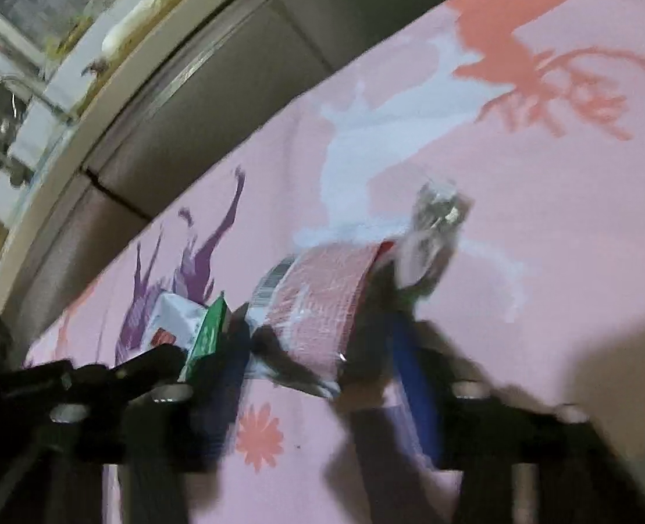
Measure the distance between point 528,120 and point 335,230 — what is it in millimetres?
110

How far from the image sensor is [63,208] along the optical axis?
466 millimetres

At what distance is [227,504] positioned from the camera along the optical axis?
5.71 inches

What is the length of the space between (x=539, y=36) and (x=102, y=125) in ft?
1.72

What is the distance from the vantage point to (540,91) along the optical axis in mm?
136

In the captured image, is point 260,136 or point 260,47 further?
point 260,47

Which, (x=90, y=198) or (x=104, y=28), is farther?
(x=104, y=28)

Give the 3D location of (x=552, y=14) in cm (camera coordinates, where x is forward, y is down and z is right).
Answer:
(14.2, -14.5, 13.9)

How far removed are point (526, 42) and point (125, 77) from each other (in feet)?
1.57

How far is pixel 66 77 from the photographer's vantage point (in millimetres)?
684

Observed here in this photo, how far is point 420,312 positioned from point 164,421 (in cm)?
9.8

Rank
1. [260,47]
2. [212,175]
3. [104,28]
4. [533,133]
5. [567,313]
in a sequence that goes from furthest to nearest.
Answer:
[104,28]
[260,47]
[212,175]
[533,133]
[567,313]

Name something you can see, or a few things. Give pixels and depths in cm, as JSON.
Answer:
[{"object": "red packet", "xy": [325, 299], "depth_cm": 12.0}, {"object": "crumpled foil scrap", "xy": [435, 211], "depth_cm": 14.1}]

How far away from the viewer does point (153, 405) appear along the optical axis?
7.7 centimetres

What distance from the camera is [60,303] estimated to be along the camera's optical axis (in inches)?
22.18

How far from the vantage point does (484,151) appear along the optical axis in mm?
144

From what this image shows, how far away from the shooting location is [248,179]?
0.844 ft

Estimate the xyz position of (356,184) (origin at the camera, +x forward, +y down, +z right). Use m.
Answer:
(0.185, -0.040, 0.018)
